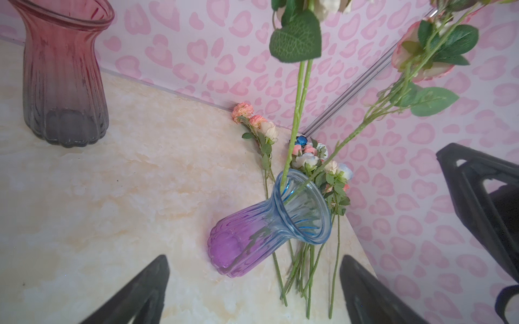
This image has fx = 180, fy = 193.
Query: Distance, please: fingertips to the vase at x=247, y=235. Measure in inches.
Result: about 7.9 in
